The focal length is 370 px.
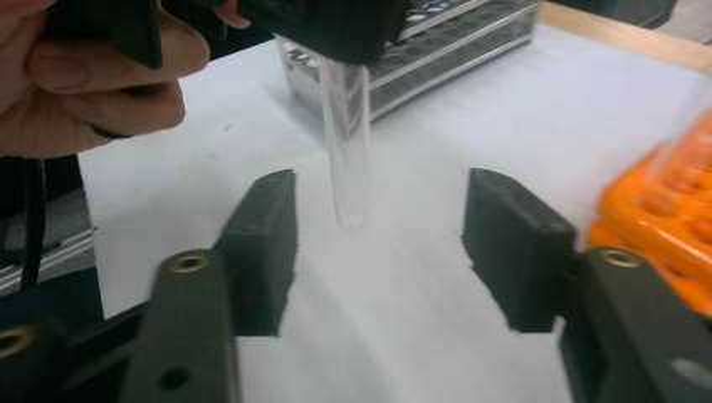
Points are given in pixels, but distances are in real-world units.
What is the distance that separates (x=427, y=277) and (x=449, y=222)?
0.148 feet

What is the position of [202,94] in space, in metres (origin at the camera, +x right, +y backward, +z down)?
(-0.166, -0.394, -0.115)

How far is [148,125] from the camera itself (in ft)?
0.532

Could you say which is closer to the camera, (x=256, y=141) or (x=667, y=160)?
(x=667, y=160)

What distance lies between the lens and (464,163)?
27.8 centimetres

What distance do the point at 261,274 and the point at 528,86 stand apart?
1.114 feet

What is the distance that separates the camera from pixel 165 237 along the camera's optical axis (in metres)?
0.261

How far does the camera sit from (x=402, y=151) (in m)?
0.295

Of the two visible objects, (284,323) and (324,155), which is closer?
(284,323)

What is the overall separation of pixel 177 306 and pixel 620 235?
0.202 m

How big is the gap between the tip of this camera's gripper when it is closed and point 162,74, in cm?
11.5

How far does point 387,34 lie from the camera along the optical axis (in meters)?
0.093

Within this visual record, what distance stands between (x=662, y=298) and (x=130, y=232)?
11.88 inches

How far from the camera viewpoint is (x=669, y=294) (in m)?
0.063

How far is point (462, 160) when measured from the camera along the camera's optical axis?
28.0cm

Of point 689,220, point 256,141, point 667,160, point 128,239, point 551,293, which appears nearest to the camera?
point 551,293

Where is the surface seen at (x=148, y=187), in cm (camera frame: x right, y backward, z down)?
(-17.1, -30.1, -1.2)

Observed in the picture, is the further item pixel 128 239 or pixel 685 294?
pixel 128 239

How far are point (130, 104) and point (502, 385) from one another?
21.1 centimetres

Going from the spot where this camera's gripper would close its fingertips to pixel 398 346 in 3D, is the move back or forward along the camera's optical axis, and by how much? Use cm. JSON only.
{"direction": "forward", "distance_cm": 7.8}

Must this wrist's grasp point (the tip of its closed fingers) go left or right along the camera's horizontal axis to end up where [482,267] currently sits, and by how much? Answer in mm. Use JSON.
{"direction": "right", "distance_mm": 25}

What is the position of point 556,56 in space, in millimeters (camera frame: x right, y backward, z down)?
(204, -367, -147)

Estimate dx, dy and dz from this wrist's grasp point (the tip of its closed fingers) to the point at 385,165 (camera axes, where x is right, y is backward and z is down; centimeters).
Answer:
(1.5, -17.3, -3.4)

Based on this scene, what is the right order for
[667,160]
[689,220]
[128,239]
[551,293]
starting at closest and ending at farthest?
[551,293]
[689,220]
[667,160]
[128,239]

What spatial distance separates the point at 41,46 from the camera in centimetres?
13.2

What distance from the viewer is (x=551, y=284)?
8.0cm

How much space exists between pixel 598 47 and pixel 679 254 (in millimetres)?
296
